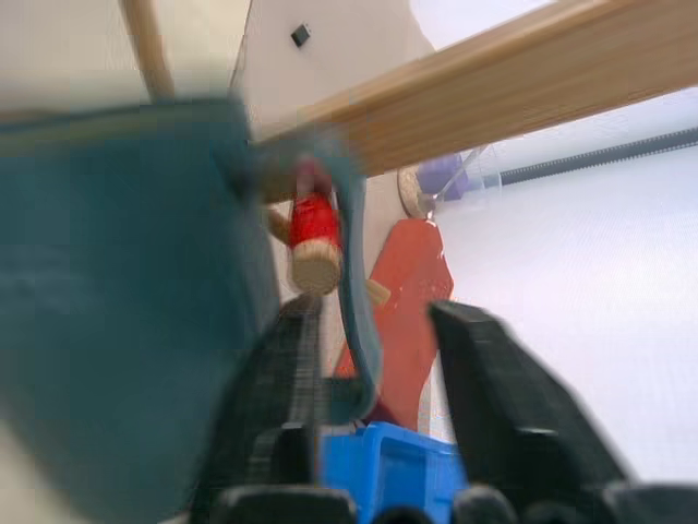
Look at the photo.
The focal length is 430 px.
The camera depth at the spot at pixel 360,246 is 10.1 cm.
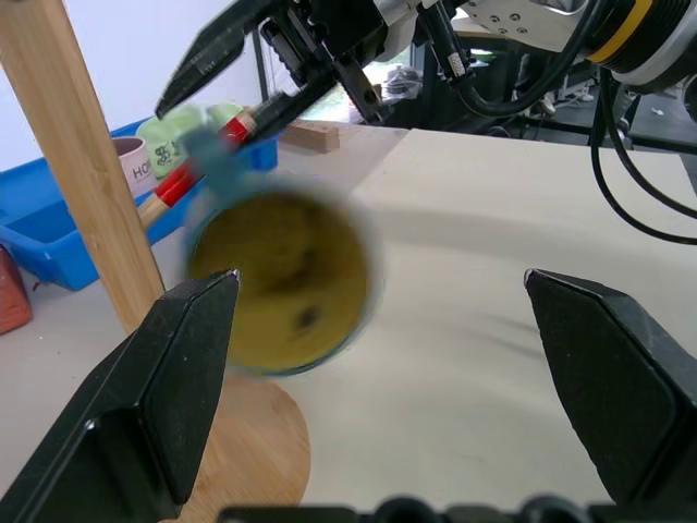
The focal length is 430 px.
The camera depth at the spot at pixel 23,321 is 39.1 cm.
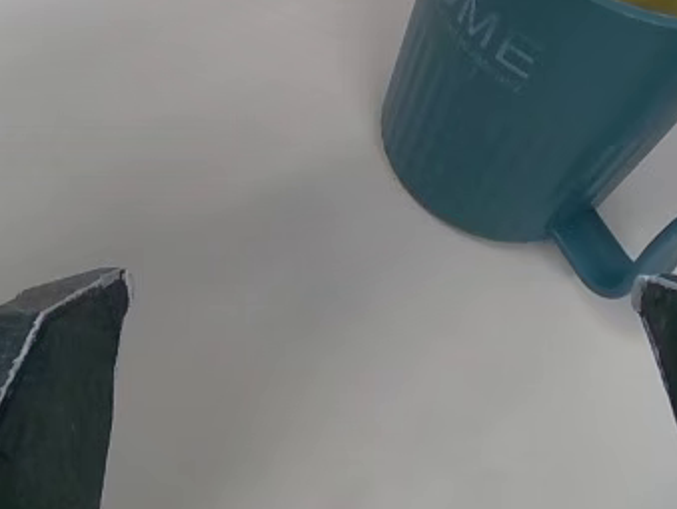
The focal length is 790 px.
The camera depth at the mug at 582,52 is 16.3 cm.
